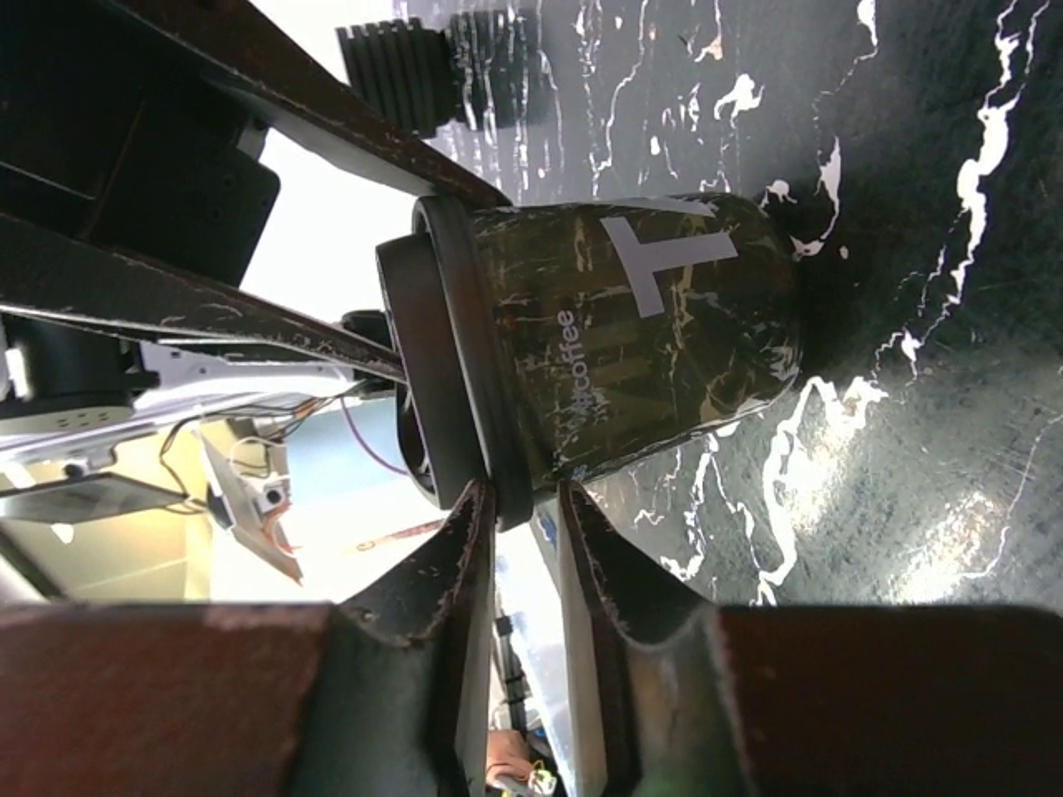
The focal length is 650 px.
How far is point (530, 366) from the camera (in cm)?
14.0
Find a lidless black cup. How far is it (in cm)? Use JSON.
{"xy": [573, 339], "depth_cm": 14.3}
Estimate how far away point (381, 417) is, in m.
1.023
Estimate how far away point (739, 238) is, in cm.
16.3
